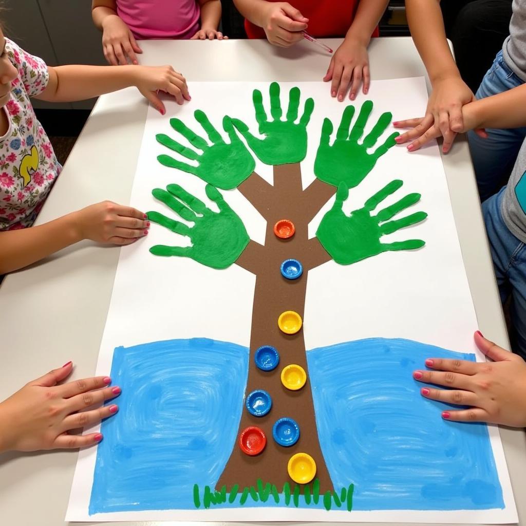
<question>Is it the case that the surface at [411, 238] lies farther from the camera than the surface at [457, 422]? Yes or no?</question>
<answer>Yes.</answer>
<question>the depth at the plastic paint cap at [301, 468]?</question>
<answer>80.3 centimeters.</answer>
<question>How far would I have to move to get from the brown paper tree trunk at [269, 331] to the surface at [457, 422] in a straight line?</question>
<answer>24.8 centimeters.</answer>
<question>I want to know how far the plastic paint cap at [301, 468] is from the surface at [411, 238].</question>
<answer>34.6 centimeters.</answer>
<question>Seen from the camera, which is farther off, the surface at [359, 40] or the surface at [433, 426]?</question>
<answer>The surface at [359, 40].</answer>
